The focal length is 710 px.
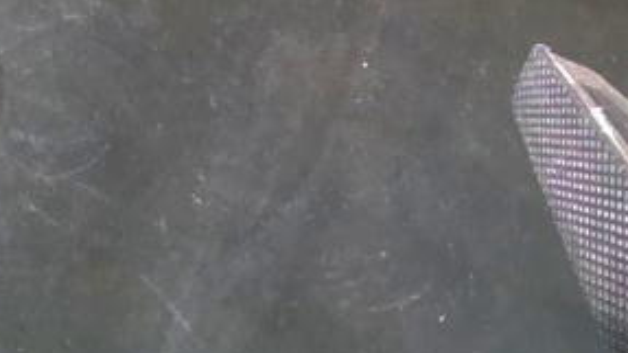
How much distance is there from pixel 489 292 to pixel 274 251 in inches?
2.94

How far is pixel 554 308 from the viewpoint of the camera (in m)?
0.261

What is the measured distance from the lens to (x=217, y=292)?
10.39 inches

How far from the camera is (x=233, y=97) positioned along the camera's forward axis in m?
0.254

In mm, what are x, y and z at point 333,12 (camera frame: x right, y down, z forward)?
(6, -58, 249)

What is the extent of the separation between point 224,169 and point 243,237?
0.084 ft

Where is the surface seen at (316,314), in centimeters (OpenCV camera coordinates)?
(0.0, 4.9, 26.4)

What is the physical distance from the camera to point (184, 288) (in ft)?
0.866

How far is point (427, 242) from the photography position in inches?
10.20

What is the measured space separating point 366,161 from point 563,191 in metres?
0.134

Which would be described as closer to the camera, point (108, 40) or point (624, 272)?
point (624, 272)

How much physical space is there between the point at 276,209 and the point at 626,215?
0.164 metres

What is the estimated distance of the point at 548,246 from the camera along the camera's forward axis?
0.258 meters

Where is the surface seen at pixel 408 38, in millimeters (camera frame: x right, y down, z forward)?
(32, -48, 249)

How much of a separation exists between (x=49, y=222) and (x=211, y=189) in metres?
0.064

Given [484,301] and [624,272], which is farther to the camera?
[484,301]

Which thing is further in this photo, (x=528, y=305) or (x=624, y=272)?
(x=528, y=305)

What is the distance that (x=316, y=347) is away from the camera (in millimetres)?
265

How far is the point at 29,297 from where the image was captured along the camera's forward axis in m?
0.267

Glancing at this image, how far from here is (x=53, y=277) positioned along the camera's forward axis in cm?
26.5

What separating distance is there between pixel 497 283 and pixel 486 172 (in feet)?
0.127
